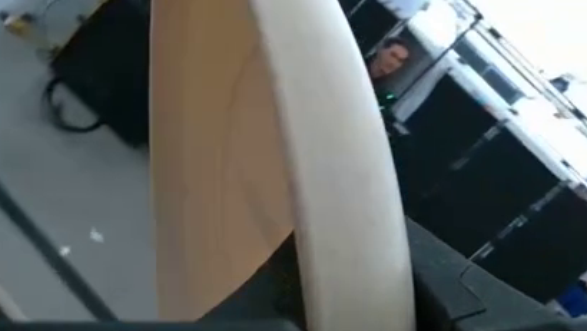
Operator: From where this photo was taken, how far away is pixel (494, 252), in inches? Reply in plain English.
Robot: Seen from the camera, pixel (494, 252) lies at a depth of 129.5 in.
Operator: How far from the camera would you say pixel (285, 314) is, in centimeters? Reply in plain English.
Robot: Pixel (285, 314) lies at roughly 6.1 cm from the camera.
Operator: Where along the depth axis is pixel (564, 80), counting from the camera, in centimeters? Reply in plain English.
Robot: The camera is separated from pixel (564, 80) by 316.5 cm.
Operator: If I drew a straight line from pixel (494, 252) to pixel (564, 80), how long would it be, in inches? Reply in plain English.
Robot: The vector from pixel (494, 252) to pixel (564, 80) has a length of 51.8 in.
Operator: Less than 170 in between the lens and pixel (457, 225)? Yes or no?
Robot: yes
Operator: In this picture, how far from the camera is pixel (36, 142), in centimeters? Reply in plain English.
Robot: The estimated depth of pixel (36, 142) from the camera is 194.9 cm.
